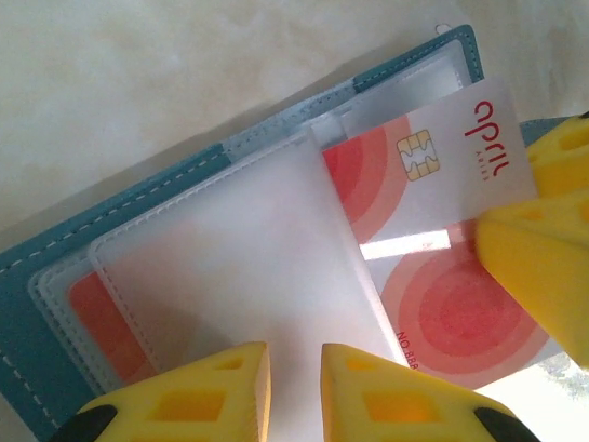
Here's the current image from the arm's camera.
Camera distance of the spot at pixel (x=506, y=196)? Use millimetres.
112 mm
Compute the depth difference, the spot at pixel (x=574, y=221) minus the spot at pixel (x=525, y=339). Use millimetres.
-34 mm
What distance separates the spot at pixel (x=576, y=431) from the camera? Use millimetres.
206 mm
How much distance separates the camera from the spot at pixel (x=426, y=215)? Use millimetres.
112 mm
